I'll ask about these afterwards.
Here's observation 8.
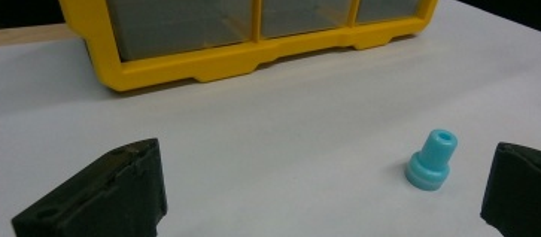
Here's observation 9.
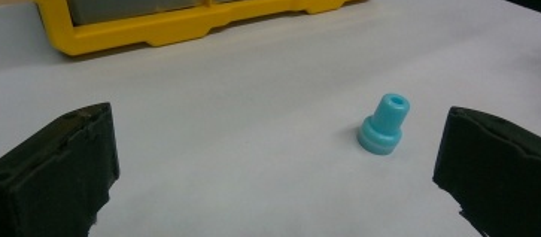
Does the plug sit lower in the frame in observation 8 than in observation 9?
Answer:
Yes.
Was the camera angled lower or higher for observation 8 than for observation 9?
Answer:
Higher.
